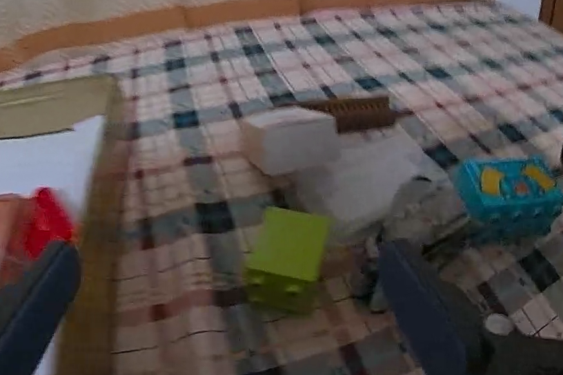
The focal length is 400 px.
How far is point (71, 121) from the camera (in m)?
0.302
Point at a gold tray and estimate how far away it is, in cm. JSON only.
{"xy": [22, 120], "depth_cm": 29.8}
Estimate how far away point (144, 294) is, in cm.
18.7
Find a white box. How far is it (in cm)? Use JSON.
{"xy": [284, 140], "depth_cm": 19.9}
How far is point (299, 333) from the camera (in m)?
0.163
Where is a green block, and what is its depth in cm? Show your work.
Pixel: (284, 262)
Endpoints: (251, 252), (320, 266)
Size in the image = √((320 - 251)² + (266 - 252)²) = 70 px
True size ≈ 3.0 cm
Depth = focal length · true size / size in the image = 400 · 3.0 / 70 = 17.1 cm
